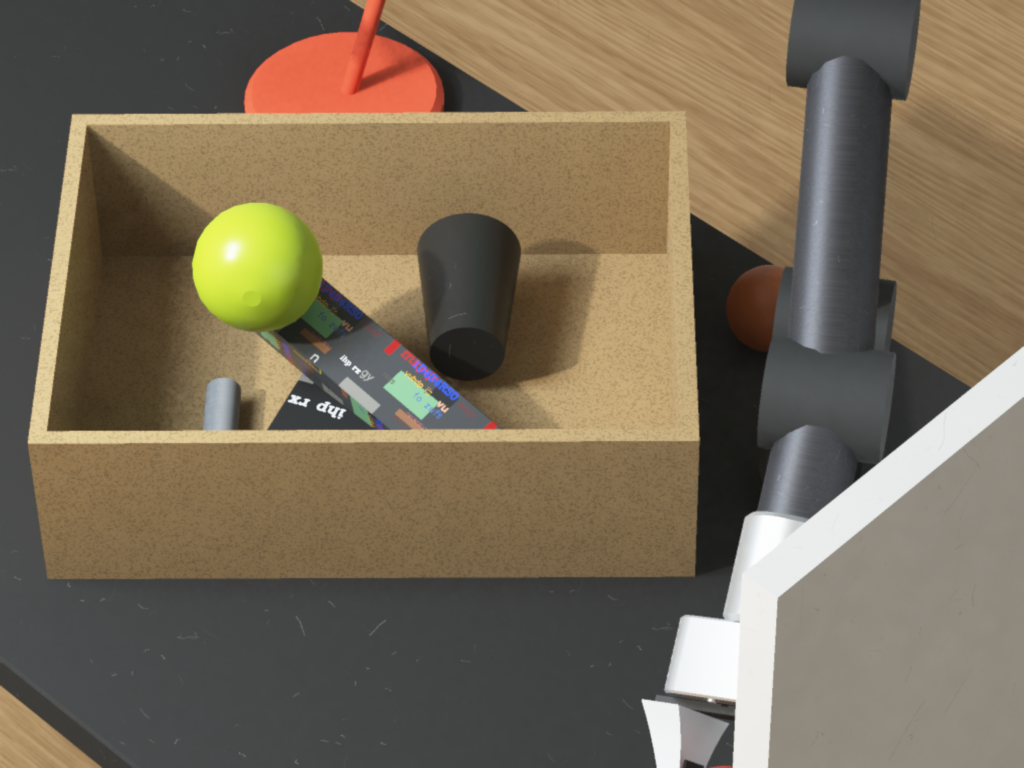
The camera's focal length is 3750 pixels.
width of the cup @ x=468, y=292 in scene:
0.06 m
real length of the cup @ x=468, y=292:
0.11 m
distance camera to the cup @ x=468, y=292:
2.40 m
